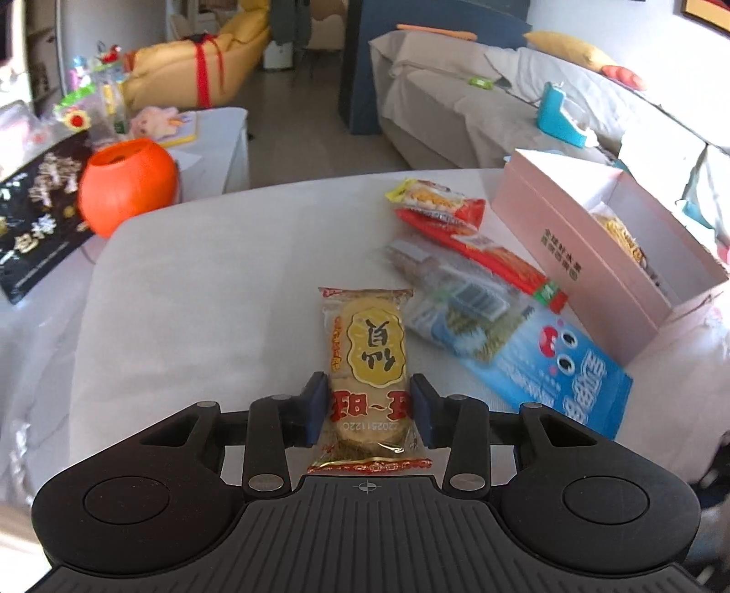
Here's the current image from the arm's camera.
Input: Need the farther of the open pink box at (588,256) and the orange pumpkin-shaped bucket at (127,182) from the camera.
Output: orange pumpkin-shaped bucket
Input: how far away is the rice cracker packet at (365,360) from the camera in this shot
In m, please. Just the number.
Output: 0.140
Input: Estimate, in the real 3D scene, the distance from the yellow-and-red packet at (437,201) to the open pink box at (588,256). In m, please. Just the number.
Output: 0.126
